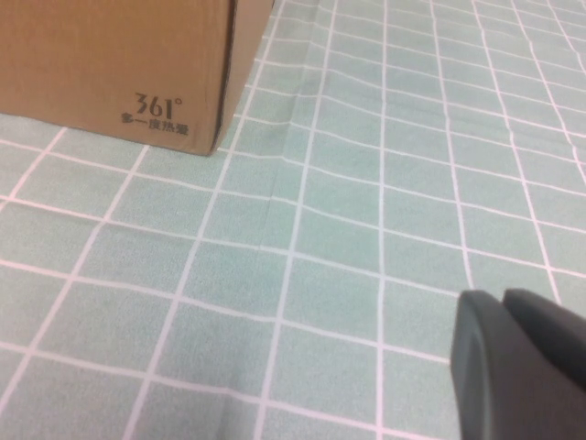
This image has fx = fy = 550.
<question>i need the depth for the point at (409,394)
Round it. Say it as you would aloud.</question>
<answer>Ten inches</answer>
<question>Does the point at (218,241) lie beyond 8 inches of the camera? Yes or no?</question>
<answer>Yes</answer>
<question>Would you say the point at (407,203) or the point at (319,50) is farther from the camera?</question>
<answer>The point at (319,50)</answer>
